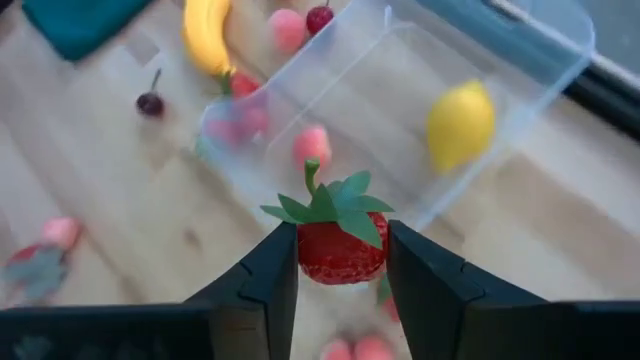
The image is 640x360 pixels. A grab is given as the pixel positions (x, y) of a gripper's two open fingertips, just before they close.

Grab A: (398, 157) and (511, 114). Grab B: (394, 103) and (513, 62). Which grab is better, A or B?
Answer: A

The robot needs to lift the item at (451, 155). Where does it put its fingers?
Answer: [[410, 146], [499, 124]]

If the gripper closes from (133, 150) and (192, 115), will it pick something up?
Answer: No

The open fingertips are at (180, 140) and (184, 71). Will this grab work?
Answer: No

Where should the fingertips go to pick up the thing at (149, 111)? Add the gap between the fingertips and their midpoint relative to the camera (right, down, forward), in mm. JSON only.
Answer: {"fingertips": [[144, 128], [170, 89]], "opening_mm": 42, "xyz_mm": [-147, -65, 293]}

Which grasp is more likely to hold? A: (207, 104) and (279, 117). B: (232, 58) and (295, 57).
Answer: A

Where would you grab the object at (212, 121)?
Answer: [[195, 128], [284, 100]]

